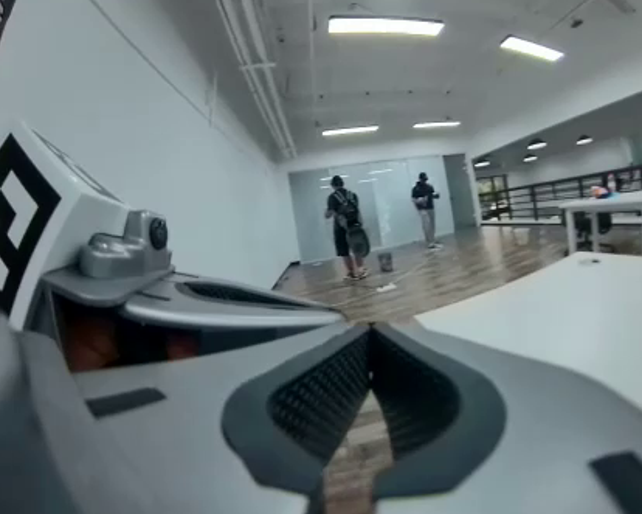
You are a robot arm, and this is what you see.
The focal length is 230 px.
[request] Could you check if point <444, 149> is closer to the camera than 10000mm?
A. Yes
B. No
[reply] A.
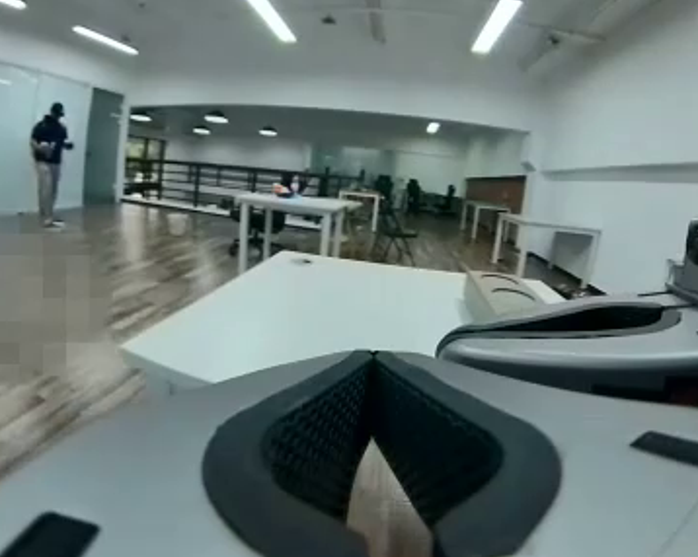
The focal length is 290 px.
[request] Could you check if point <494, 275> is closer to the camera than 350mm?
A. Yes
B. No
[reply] B.
